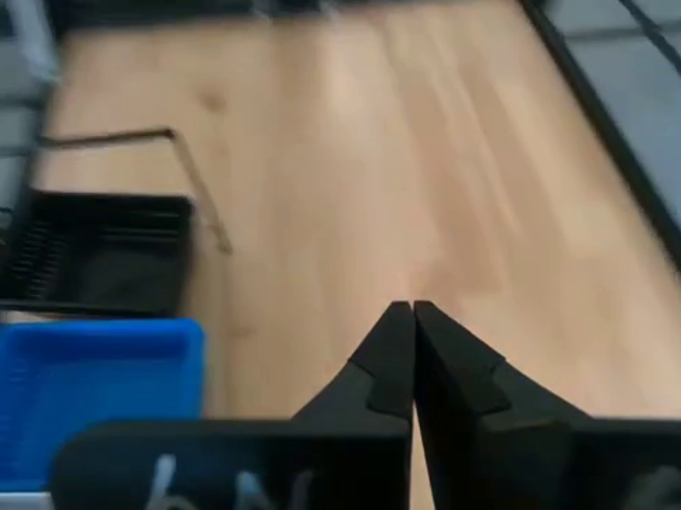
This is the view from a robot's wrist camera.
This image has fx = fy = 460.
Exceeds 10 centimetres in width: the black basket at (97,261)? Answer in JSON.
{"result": true}
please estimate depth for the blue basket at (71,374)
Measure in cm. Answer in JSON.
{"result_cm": 38.7}
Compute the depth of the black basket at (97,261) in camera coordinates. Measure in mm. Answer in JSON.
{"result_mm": 441}
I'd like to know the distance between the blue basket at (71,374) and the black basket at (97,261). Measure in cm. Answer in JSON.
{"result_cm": 11.0}
